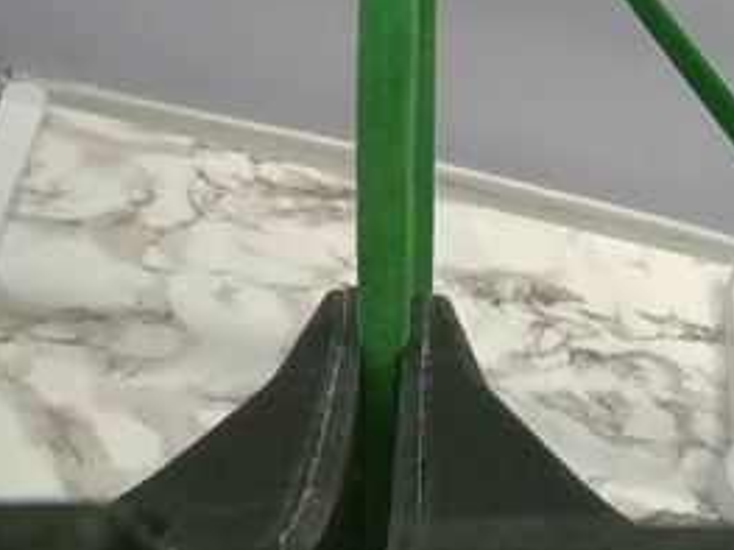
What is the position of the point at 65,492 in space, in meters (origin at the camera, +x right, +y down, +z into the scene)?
(-0.160, 0.115, 0.607)

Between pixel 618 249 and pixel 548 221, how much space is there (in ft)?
0.186

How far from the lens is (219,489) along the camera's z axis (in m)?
0.083

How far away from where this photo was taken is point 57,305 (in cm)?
68.6

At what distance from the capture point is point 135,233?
73.7cm

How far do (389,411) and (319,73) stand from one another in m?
0.721

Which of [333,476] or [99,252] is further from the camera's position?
[99,252]

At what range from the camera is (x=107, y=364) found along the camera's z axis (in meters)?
0.666

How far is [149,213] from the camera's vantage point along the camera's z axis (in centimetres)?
75.0

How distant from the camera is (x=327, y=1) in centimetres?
75.9

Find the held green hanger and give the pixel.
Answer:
(400, 32)

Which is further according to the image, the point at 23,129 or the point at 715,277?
the point at 715,277

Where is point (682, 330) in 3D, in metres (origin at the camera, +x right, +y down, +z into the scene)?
(0.226, 0.040, 0.775)

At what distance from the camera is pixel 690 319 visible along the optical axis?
2.577 feet

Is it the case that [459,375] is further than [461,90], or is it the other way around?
[461,90]

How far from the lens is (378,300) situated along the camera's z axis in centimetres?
12.3

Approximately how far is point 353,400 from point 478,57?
0.698 m

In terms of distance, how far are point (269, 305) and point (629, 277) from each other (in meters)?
0.271
